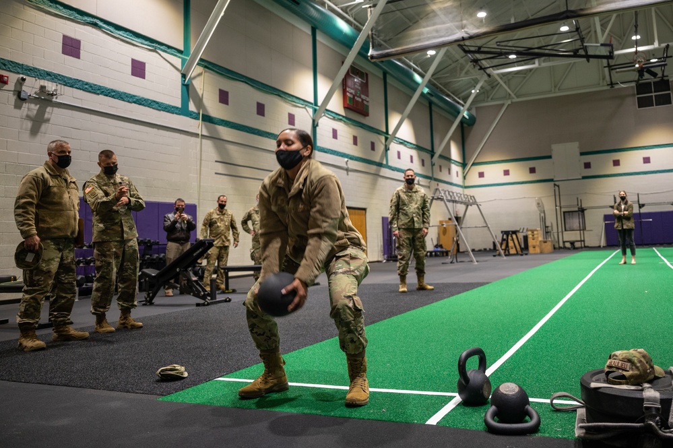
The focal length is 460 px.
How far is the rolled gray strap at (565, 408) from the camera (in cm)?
209.2
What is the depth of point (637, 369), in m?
1.752
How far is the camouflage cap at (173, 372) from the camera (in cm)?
295.7
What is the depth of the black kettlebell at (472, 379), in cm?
225.2
